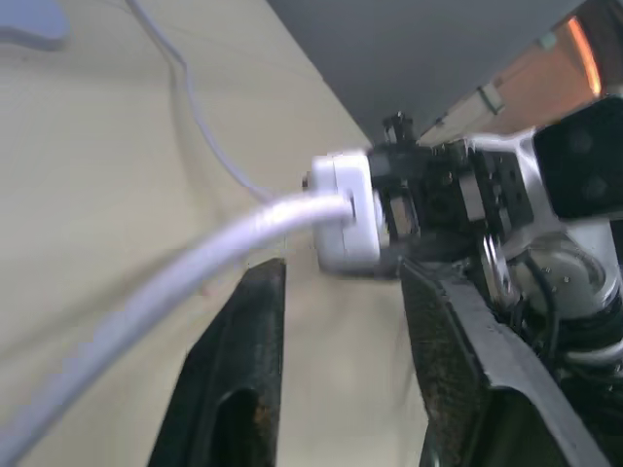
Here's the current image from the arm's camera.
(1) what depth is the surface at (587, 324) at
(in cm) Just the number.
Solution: 24.9
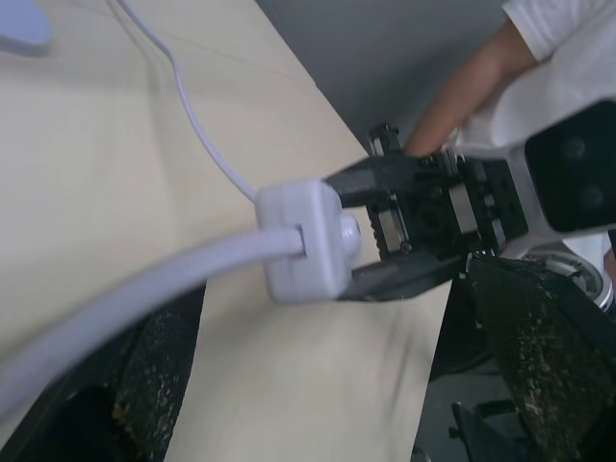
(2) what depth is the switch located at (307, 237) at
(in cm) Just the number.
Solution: 8.0
